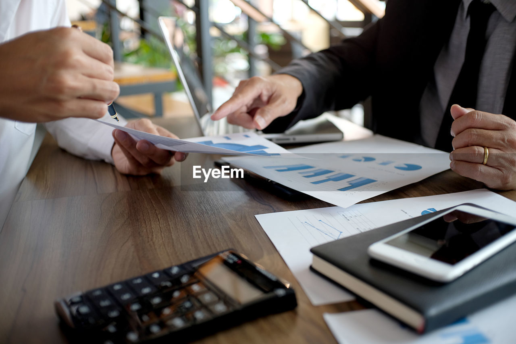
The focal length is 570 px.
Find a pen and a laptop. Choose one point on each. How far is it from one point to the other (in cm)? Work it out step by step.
Pen: at (110, 104), depth ≈ 63.8 cm
Laptop: at (204, 105), depth ≈ 100.4 cm
Offset across the image ≈ 8.2 cm
Depth offset = 100.4 − 63.8 = 36.6 cm
Straight-line distance = √(offset across the image² + depth offset²) = √(8.2² + 36.6²) = 37.5 cm
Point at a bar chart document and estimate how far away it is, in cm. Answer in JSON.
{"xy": [349, 169], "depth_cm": 72.6}
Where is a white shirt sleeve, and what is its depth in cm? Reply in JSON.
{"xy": [85, 137], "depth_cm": 81.2}
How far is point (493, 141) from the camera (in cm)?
66.5
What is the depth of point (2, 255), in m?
0.567
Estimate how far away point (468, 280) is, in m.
0.480
